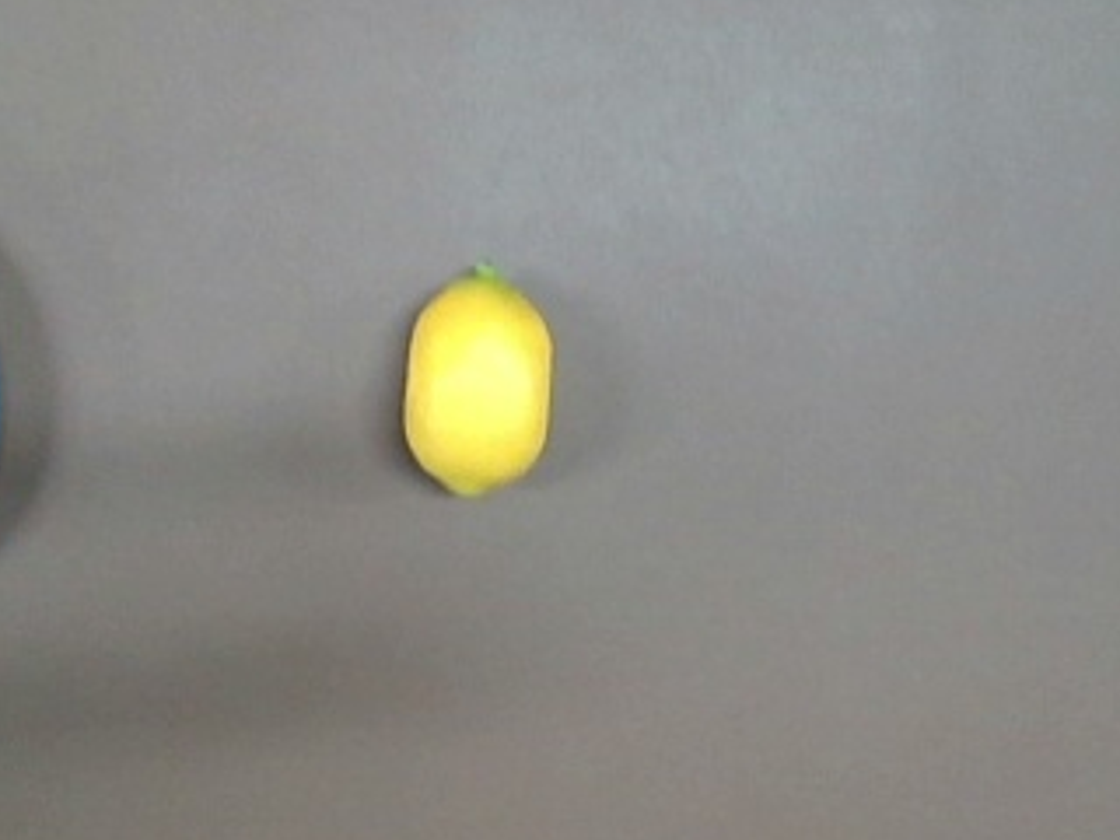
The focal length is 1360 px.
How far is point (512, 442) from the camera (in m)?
0.530
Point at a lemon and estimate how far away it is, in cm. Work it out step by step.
Position in the image: (481, 351)
Edges: (470, 495), (485, 265)
Apparent size = √((485 - 470)² + (495 - 265)²) = 230 px
True size ≈ 9.2 cm
Depth = focal length · true size / apparent size = 1360 · 9.2 / 230 = 54.4 cm
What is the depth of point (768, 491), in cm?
59.7
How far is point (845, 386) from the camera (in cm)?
59.1
